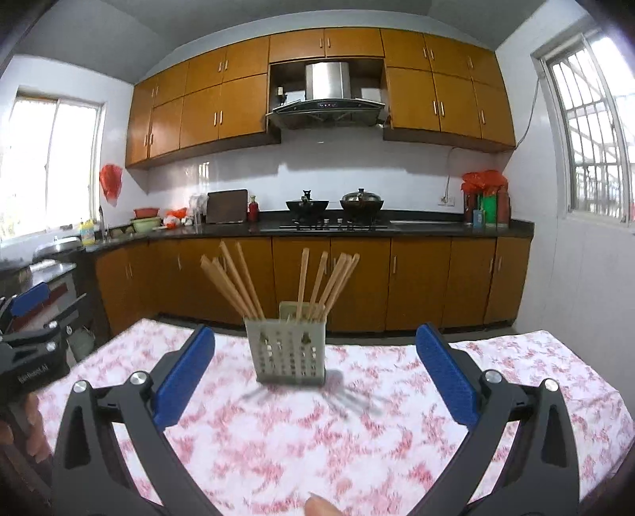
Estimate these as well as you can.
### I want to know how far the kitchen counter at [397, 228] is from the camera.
1.56 metres

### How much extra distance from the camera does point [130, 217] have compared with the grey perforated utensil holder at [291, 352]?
1.64 metres

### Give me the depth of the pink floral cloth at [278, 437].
0.29 metres

